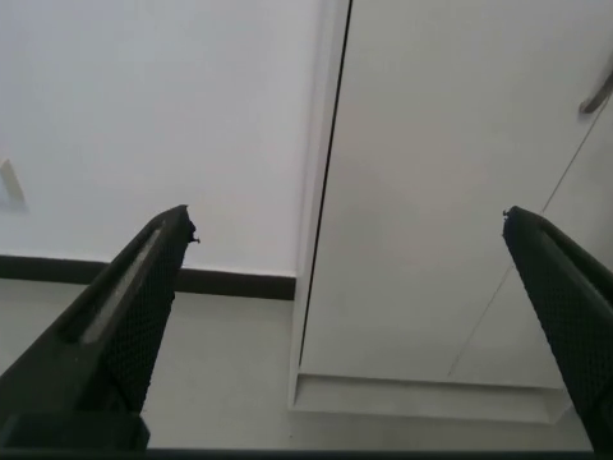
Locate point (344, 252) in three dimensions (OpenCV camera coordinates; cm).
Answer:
(4.7, 2.9, 53.4)

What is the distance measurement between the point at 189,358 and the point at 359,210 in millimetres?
584

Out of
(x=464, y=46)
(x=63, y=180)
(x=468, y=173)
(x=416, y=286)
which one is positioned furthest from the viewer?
(x=63, y=180)

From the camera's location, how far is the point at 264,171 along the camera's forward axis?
80.3cm

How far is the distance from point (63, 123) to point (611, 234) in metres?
0.883

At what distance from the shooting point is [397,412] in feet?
2.762

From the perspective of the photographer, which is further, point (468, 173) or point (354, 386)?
point (354, 386)

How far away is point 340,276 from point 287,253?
1.232 ft

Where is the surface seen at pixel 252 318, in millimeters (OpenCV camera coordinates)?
(-129, 207, 963)

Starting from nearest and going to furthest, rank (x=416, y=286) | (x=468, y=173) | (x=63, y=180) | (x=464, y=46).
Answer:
(x=464, y=46), (x=468, y=173), (x=416, y=286), (x=63, y=180)

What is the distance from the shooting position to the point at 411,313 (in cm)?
62.1

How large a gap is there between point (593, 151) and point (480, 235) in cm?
15.3

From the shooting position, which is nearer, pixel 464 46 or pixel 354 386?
pixel 464 46

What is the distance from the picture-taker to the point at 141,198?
84.4 centimetres

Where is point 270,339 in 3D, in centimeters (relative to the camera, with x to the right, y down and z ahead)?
(-8.4, 24.7, 93.3)

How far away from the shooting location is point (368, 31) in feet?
1.199

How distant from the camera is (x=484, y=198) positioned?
19.05 inches

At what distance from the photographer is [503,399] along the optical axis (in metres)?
0.883

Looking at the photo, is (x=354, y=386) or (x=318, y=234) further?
(x=354, y=386)

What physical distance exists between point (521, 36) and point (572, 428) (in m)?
0.866

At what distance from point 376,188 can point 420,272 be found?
0.523ft

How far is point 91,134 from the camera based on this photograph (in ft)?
2.495

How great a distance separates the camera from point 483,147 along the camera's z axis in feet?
1.450
